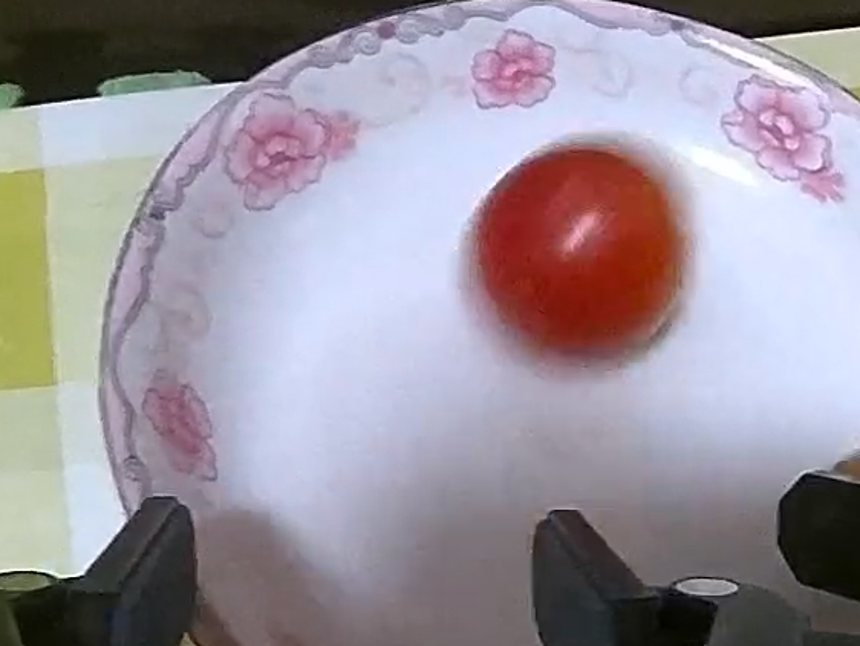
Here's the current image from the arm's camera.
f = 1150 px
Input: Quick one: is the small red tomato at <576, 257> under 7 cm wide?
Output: Yes.
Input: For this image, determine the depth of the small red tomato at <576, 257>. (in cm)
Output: Roughly 22 cm.
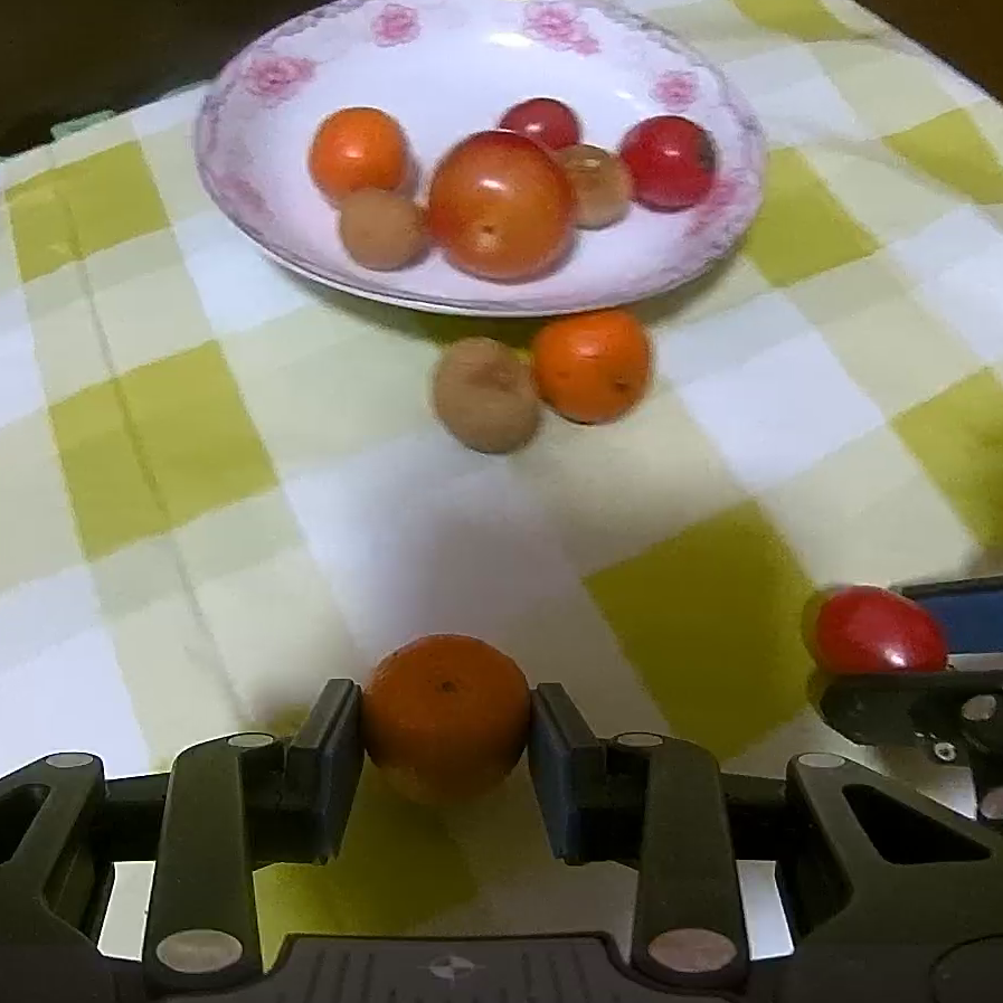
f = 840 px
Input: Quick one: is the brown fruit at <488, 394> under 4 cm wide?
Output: Yes.
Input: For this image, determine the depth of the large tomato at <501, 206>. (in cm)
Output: Roughly 22 cm.
